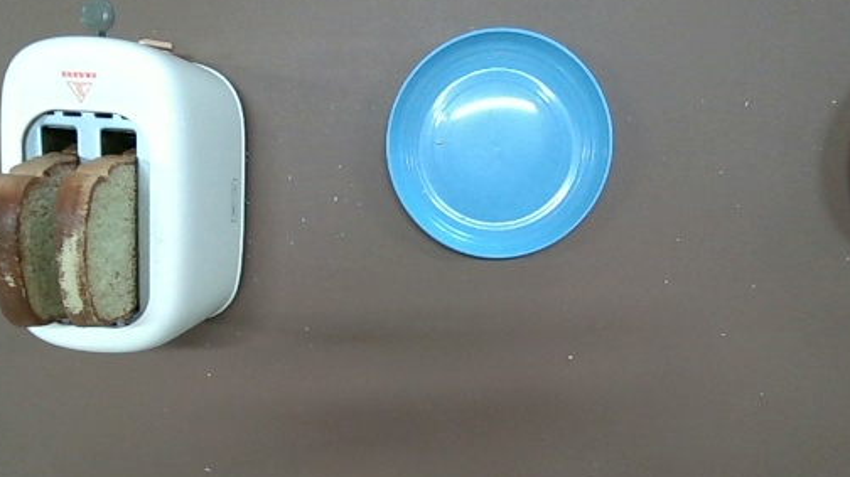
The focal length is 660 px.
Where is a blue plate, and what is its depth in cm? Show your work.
Pixel: (501, 123)
Edges: (499, 29), (499, 257)
Span in the image = 257 - 29 = 228 px
True span ~ 19.8 cm
Distance = focal length * true span / span in the image = 660 * 19.8 / 228 = 57.3 cm
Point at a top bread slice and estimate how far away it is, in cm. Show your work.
Pixel: (22, 260)
Edges: (20, 326), (33, 159)
Span in the image = sqrt((33 - 20)**2 + (326 - 159)**2) = 168 px
True span ~ 10.6 cm
Distance = focal length * true span / span in the image = 660 * 10.6 / 168 = 41.6 cm
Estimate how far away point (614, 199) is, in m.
0.606
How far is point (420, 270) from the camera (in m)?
0.622
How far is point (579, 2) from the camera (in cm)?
57.4
